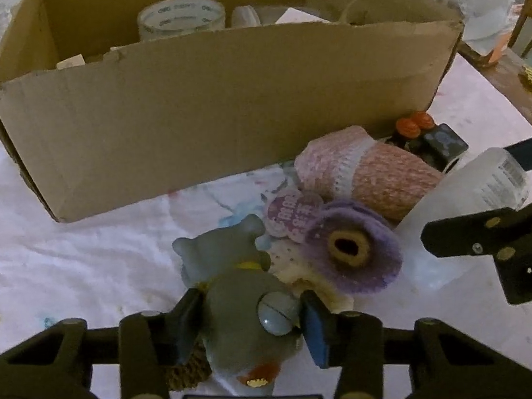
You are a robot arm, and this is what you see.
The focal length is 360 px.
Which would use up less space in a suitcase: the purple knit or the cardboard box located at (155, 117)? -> the purple knit
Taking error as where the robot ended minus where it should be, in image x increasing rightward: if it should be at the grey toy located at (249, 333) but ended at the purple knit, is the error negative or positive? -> positive
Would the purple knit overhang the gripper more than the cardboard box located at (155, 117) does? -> no
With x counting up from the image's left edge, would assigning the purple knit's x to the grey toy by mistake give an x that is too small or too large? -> too large
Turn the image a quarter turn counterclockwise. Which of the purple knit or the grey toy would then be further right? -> the grey toy
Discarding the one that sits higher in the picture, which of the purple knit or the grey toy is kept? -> the grey toy
